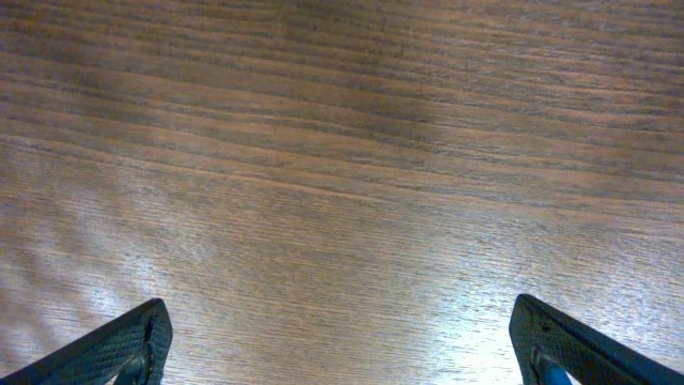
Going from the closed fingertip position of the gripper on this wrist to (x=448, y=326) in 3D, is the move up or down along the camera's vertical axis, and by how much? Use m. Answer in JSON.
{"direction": "down", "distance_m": 0.024}

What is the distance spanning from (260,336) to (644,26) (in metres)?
0.18

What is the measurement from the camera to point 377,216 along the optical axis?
0.442 ft

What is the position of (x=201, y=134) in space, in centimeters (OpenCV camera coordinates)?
(-5.3, -2.2, 12.8)

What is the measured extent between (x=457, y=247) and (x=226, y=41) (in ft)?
0.37

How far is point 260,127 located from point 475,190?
8.2cm

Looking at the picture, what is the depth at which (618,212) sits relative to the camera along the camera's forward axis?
0.420ft

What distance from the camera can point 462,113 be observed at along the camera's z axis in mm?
120

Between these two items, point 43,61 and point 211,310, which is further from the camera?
point 211,310

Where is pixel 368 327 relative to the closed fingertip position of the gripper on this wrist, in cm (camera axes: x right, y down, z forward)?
(1.2, 2.5, 5.7)

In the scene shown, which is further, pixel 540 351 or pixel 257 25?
pixel 257 25

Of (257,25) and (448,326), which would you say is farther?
(448,326)

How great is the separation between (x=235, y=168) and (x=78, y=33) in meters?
0.07

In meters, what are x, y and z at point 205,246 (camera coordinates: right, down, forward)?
(-0.057, 0.022, 0.144)

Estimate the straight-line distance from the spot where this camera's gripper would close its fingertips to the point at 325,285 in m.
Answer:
0.05

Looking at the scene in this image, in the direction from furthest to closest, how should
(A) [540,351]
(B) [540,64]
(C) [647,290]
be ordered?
(C) [647,290]
(B) [540,64]
(A) [540,351]

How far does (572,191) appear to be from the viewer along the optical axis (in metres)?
0.13

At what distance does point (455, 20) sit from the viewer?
0.364 ft

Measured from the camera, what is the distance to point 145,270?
15.1cm

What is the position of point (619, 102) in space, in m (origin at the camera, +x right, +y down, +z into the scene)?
(0.093, -0.031, 0.116)

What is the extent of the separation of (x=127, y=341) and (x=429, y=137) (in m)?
0.11

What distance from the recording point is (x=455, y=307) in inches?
5.76

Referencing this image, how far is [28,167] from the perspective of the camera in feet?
0.45

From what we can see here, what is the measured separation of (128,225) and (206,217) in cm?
3.5

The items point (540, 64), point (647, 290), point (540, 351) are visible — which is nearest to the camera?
point (540, 351)

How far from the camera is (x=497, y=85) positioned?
0.12 m

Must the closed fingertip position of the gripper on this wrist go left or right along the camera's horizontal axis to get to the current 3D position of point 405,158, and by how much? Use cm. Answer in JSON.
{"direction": "right", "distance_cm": 2.4}
